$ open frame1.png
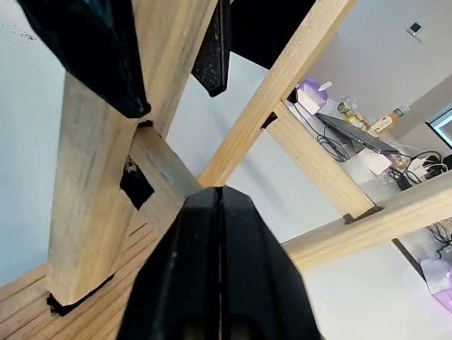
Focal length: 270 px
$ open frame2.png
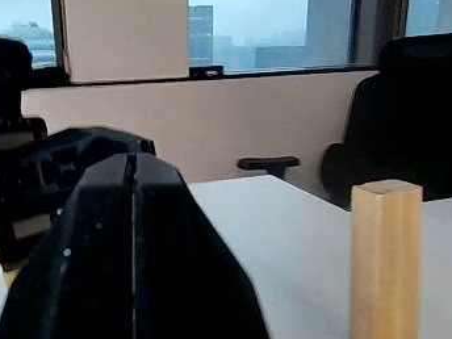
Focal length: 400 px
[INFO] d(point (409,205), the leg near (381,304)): 5.5 cm
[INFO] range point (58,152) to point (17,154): 2.4 cm
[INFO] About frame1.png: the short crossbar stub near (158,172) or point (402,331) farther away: point (402,331)
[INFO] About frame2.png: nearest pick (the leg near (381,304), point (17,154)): point (17,154)
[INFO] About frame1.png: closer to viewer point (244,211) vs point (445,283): point (244,211)
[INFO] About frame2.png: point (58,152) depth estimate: 19.1 cm
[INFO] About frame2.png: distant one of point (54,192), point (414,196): point (414,196)
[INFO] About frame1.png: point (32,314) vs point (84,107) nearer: point (84,107)
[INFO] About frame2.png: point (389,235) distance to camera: 23.7 cm
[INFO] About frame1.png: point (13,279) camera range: 15.8 cm
